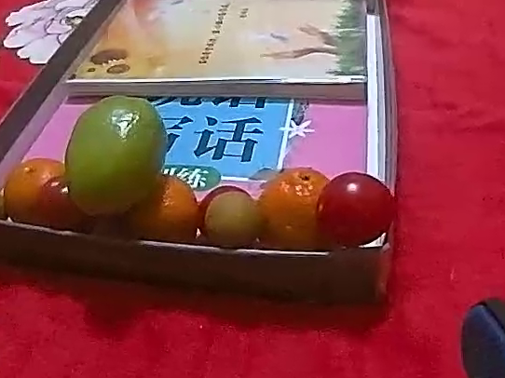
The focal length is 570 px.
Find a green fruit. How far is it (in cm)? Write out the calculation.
Pixel: (119, 141)
Edge pixels: (106, 214), (124, 96)
Size in pixels = √((124 - 106)² + (214 - 96)²) = 119 px
Real size ≈ 5.3 cm
Depth = focal length × real size / size in pixels = 570 × 5.3 / 119 = 25.4 cm
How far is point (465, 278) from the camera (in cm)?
23.4
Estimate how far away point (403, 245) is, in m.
0.257
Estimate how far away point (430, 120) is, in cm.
32.3
